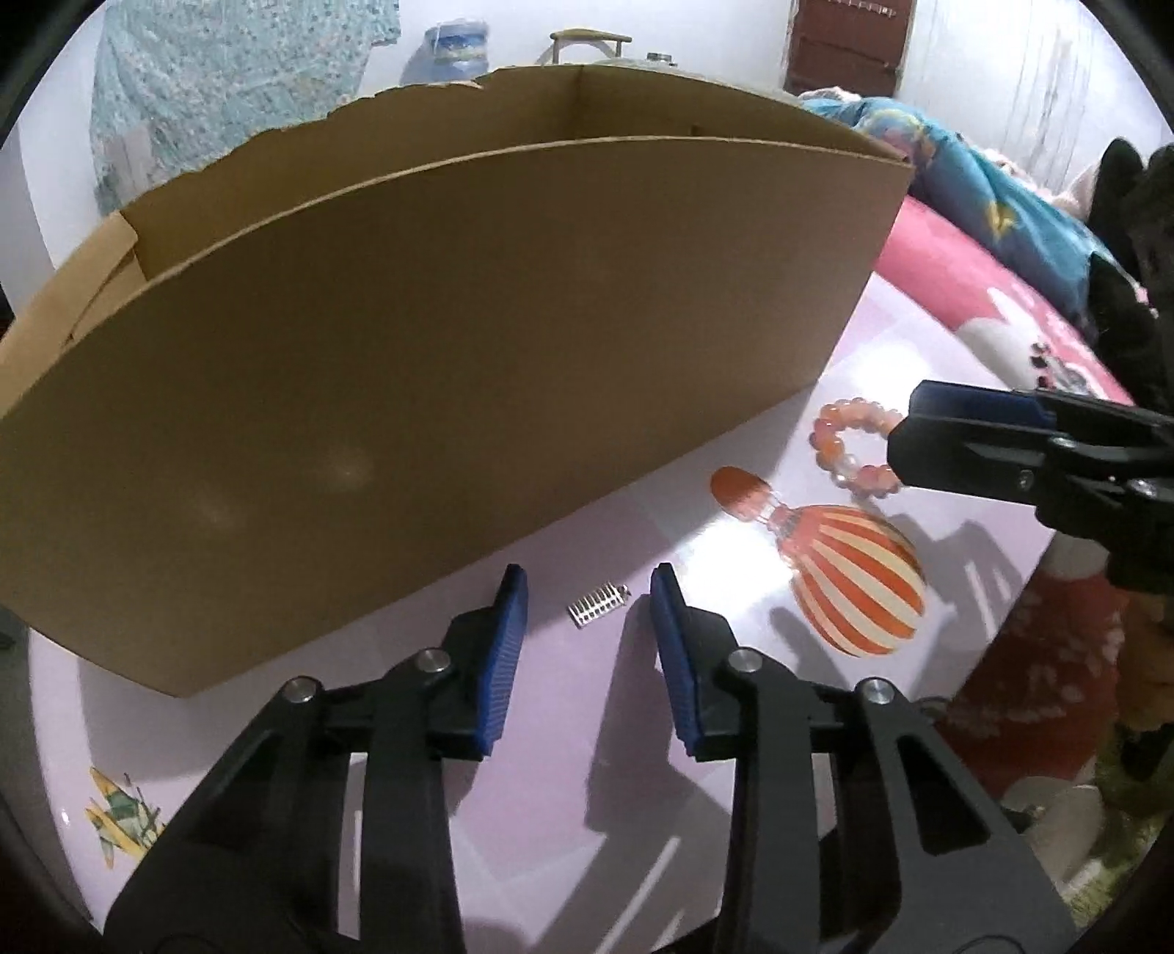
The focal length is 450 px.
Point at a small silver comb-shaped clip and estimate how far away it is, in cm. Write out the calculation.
Position in the image: (601, 602)
Edges: (571, 618), (627, 587)
Span in pixels = √((627 - 571)² + (618 - 587)²) = 64 px
Physical span ≈ 1.9 cm
Depth = focal length × physical span / span in pixels = 450 × 1.9 / 64 = 13.4 cm
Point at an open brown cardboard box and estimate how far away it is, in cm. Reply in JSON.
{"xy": [440, 410], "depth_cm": 7.7}
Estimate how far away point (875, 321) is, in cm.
21.4
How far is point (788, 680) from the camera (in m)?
0.07
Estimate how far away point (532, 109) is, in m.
0.21
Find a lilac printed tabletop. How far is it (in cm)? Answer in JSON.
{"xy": [538, 807], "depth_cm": 9.3}
